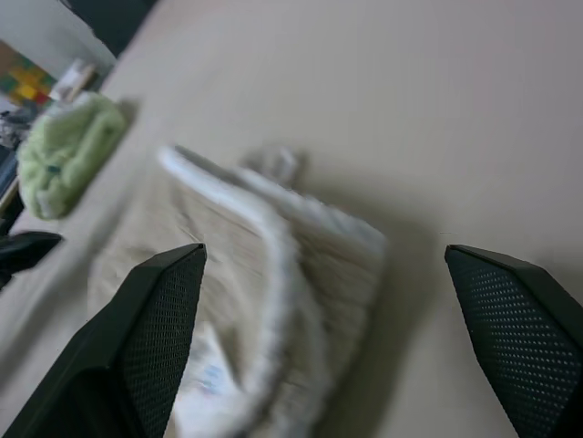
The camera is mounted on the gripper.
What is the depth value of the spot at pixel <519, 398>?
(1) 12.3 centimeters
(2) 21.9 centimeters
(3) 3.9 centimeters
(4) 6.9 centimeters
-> (4) 6.9 centimeters
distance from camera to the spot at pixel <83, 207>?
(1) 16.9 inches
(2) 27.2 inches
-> (1) 16.9 inches
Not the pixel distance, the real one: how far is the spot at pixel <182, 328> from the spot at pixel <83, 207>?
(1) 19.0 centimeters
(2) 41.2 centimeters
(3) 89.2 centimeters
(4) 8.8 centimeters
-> (2) 41.2 centimeters
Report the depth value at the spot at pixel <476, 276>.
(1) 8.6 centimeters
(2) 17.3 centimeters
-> (1) 8.6 centimeters
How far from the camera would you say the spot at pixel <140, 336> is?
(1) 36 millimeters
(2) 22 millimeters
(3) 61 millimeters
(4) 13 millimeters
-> (3) 61 millimeters
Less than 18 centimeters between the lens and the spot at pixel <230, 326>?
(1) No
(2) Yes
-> (2) Yes
